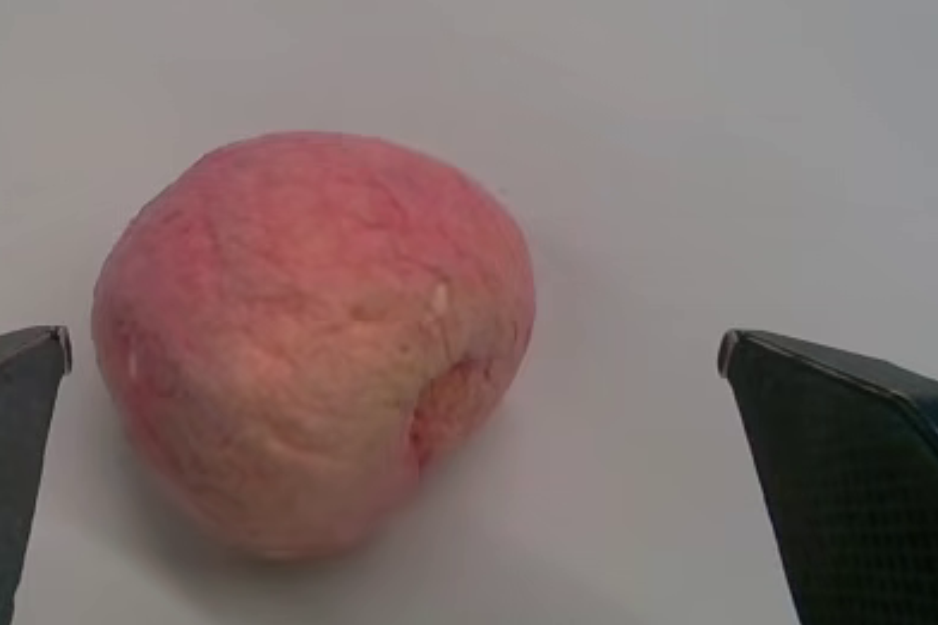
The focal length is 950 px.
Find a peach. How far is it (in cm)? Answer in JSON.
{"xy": [312, 312], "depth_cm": 11.8}
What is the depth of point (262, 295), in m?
0.119
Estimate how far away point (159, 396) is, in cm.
12.2
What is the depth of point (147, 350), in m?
0.123
